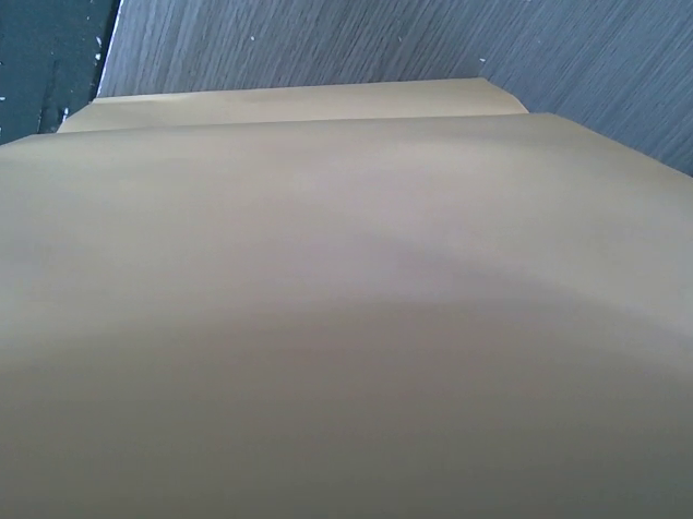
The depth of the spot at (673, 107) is 0.275 m.
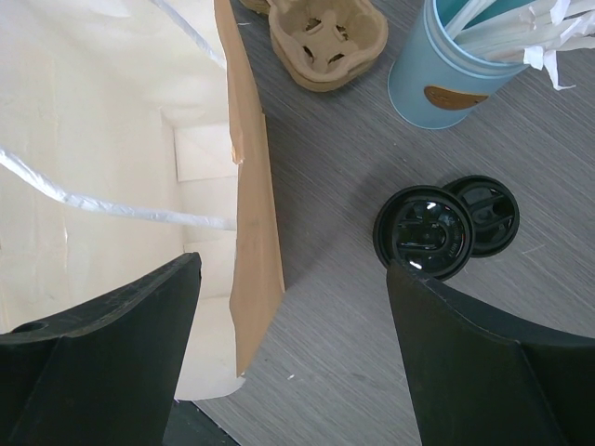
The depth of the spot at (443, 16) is 0.341 m.
